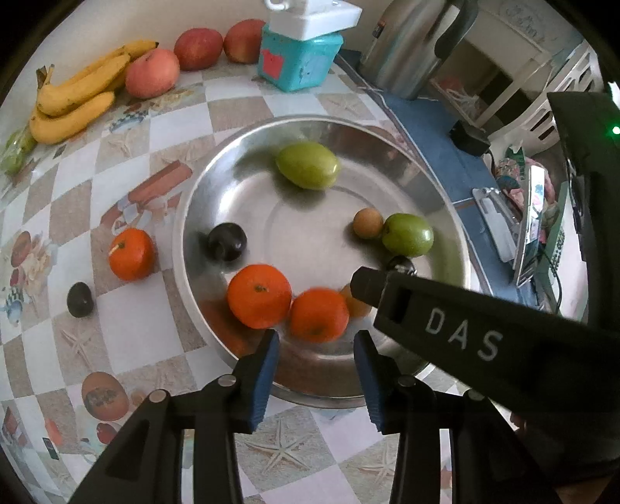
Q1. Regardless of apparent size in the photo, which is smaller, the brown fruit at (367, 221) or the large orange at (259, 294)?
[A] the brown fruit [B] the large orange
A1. A

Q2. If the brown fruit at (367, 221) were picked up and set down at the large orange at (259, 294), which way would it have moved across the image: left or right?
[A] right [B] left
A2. B

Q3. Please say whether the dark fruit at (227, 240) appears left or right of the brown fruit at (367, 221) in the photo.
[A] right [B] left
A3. B

